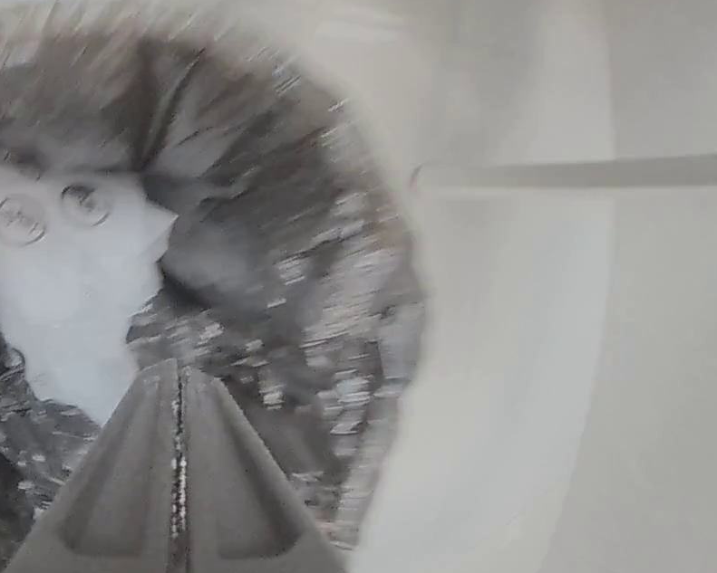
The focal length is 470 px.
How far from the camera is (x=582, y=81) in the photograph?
0.804m

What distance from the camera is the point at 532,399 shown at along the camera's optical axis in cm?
88.0

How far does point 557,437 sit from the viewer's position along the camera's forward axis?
1029 millimetres

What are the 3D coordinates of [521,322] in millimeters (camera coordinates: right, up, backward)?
(256, -63, -785)

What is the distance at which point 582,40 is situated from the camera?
79.3cm

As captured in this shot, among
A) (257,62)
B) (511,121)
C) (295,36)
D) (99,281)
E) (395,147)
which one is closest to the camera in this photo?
(257,62)

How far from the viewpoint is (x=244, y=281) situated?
19.9 cm

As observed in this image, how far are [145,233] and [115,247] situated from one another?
1.6 cm

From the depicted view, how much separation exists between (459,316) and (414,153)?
233 millimetres

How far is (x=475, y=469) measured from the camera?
80.8 centimetres

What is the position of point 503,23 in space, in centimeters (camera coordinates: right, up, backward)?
(22.9, 34.8, -61.7)

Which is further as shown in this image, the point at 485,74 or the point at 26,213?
the point at 485,74

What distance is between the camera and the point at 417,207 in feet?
1.850

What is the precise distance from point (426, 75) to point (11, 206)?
486 millimetres

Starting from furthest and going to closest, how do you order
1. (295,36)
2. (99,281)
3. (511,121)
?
(511,121) > (295,36) > (99,281)

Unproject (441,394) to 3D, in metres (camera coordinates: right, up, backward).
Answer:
(0.115, -0.145, -0.680)

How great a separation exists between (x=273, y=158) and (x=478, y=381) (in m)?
0.628

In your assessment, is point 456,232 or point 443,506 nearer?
point 456,232

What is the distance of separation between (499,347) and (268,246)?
2.050 feet

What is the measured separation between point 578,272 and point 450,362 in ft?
1.255

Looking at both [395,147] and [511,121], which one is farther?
[511,121]

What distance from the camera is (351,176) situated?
0.172m

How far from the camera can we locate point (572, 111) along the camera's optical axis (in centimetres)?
78.8
